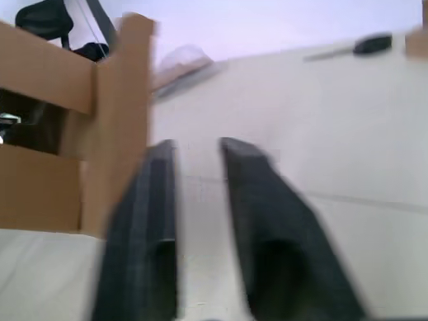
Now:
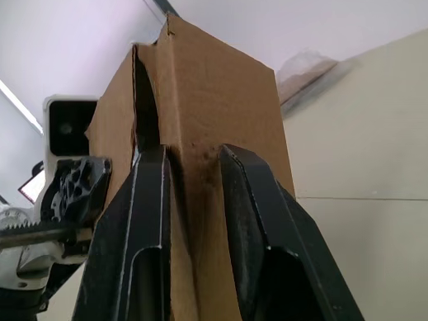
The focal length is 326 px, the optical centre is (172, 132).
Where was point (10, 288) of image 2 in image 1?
out of view
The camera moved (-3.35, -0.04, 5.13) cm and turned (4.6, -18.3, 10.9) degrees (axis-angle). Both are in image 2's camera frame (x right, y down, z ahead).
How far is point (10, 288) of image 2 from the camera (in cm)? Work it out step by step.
Same point in image 1: out of view, so can't triangulate
Depth ≈ 27.4 cm
